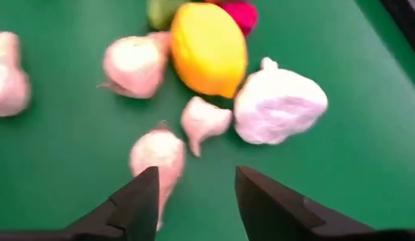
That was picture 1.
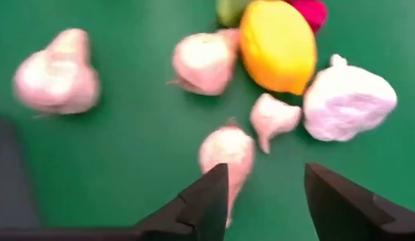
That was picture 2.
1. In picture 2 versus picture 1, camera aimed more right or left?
left
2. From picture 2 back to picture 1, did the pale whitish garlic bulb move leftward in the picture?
yes
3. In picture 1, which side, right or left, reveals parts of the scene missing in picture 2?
right
